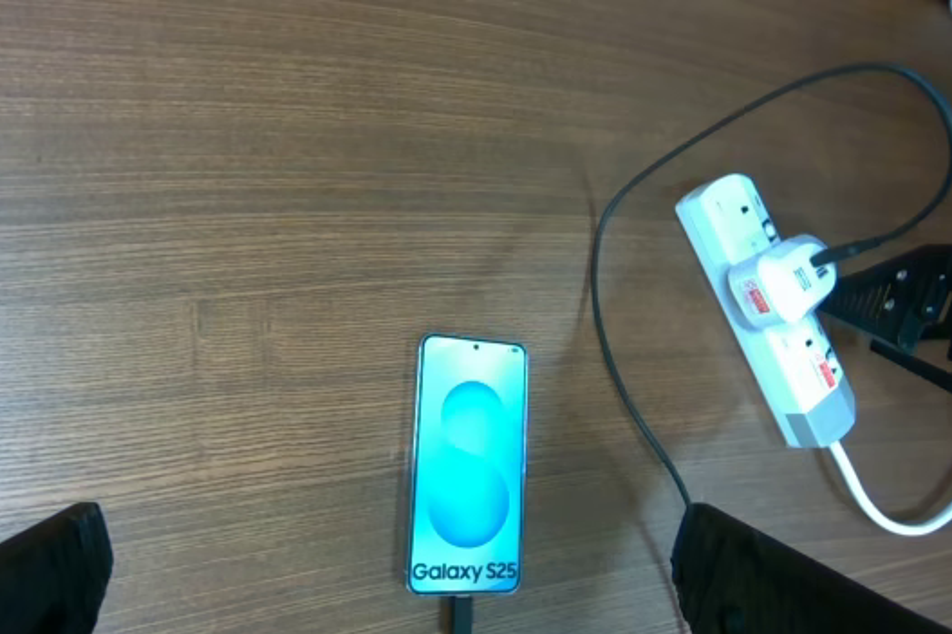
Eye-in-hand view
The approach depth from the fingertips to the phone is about 18.9 cm.
